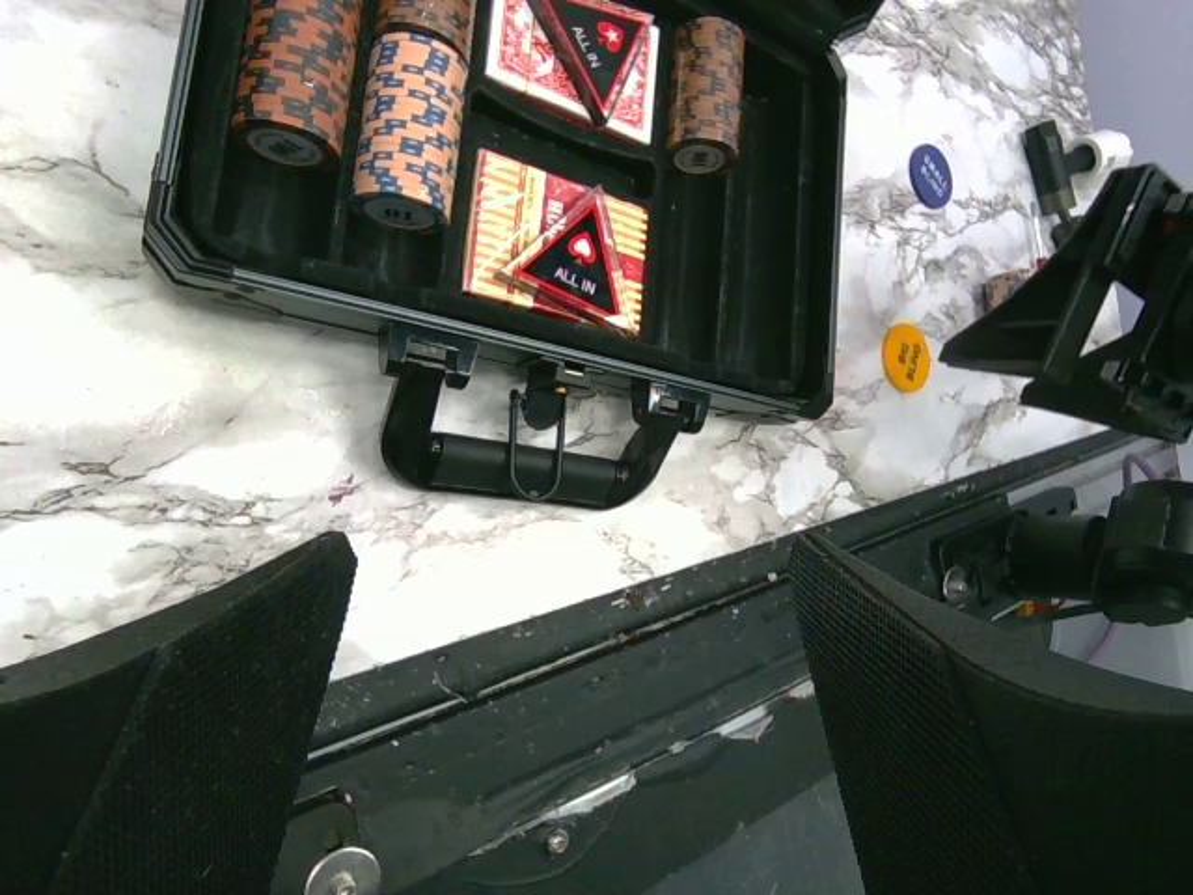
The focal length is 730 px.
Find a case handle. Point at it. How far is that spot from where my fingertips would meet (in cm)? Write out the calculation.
Where the fingertips would meet: pixel (569, 549), depth ≈ 14.9 cm
Case handle: pixel (437, 461), depth ≈ 30.7 cm
Ahead = object depth - fingertip depth = 30.7 - 14.9 = 15.8 cm
Right of the fingertips ≈ -6.3 cm
Down from the fingertips ≈ -1.7 cm
Distance = √(ahead² + right² + down²) = √(15.8² + (-6.3)² + (-1.7)²) = 17.1 cm
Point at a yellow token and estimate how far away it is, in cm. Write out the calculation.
Location: (905, 345)
Edges: (906, 325), (906, 390)
Span in pixels = 390 - 325 = 65 px
Actual span ≈ 4.6 cm
Distance = focal length · actual span / span in pixels = 730 · 4.6 / 65 = 51.7 cm
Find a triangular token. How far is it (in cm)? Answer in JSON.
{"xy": [599, 36], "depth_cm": 34.7}
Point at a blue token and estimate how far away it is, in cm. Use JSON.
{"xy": [929, 168], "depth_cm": 54.0}
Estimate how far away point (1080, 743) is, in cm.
6.1
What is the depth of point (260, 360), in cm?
29.1
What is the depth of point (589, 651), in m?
0.368
